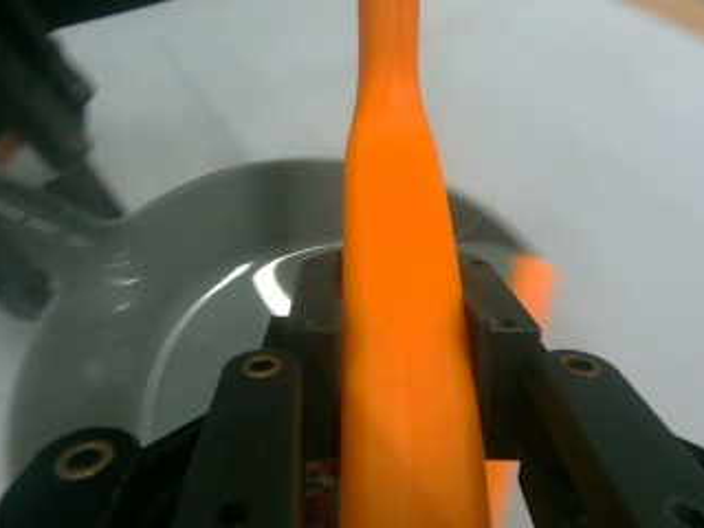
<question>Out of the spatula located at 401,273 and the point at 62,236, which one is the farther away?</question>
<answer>The point at 62,236</answer>
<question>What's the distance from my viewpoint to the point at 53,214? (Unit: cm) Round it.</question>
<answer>17 cm</answer>
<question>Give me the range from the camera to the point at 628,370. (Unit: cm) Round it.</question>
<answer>18 cm</answer>
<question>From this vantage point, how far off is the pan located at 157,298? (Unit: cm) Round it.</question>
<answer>20 cm</answer>
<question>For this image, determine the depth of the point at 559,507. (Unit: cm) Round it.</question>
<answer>7 cm</answer>
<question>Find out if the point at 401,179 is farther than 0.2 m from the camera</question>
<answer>No</answer>
